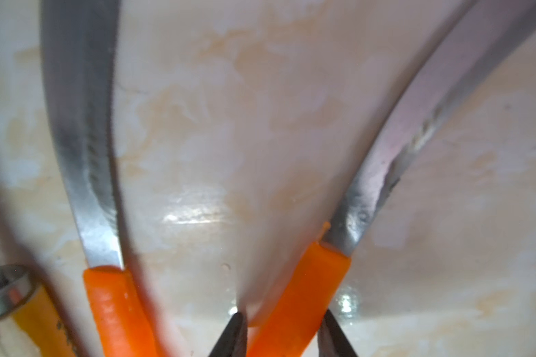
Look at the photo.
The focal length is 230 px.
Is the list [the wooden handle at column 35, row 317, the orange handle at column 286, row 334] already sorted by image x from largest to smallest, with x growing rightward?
no
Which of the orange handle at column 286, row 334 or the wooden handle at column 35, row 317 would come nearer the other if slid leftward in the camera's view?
the orange handle
